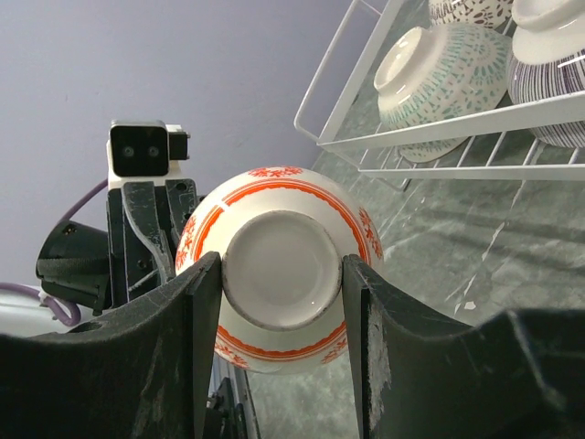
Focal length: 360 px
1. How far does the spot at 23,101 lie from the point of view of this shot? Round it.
About 62 centimeters
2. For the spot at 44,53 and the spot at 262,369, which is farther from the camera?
The spot at 44,53
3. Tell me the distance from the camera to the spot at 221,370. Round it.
About 64 centimeters
